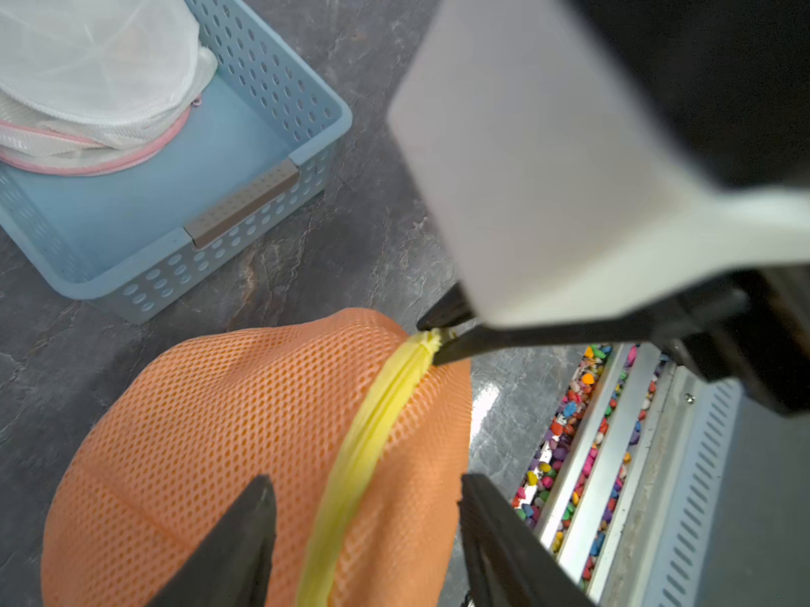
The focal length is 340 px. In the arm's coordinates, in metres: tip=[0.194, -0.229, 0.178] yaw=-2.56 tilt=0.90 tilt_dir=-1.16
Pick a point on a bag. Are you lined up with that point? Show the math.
Bag: pixel (216, 430)
Where the gripper would land if lowered straight down: (357, 489)
Gap right in the picture ≈ -0.047 m
Gap up in the picture ≈ 0.018 m
Picture right, in the arm's axes = (cos(yaw), sin(yaw)) = (cos(-2.56), sin(-2.56)) = (-0.836, -0.549)
Picture up, in the arm's axes = (-sin(yaw), cos(yaw)) = (0.549, -0.836)
Move = gap right × picture right + gap up × picture up = -0.047 × (-0.836, -0.549) + 0.018 × (0.549, -0.836) = (0.049, 0.011) m
New position = tip + move = (0.194, -0.229) + (0.049, 0.011) = (0.243, -0.218) m
Length of the move = √(0.049² + 0.011²) = 0.050 m
Lined up (within 0.02 m)? 0.050 ≥ 0.02, so no
